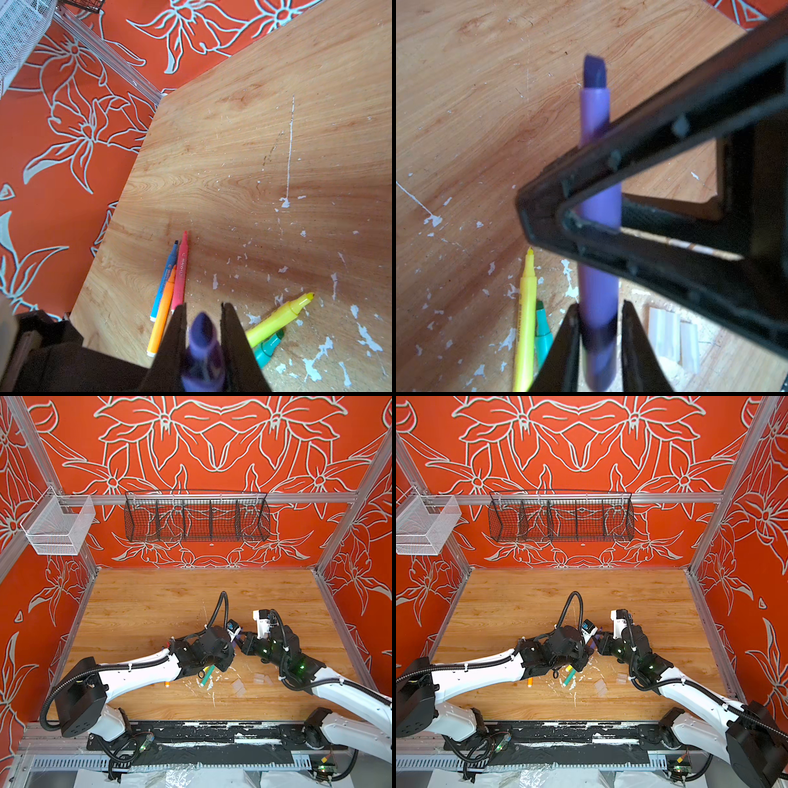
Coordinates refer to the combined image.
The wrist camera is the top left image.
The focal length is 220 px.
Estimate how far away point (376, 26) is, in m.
0.291
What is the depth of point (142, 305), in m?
0.402
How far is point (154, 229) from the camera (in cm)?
48.0
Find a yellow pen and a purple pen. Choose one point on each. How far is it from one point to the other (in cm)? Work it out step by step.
Yellow pen: at (281, 317), depth ≈ 22.0 cm
Purple pen: at (203, 343), depth ≈ 7.0 cm
Difference across the image ≈ 10.7 cm
Depth difference = 22.0 - 7.0 = 15.0 cm
Distance = √(difference across the image² + depth difference²) = √(10.7² + 15.0²) = 18.4 cm
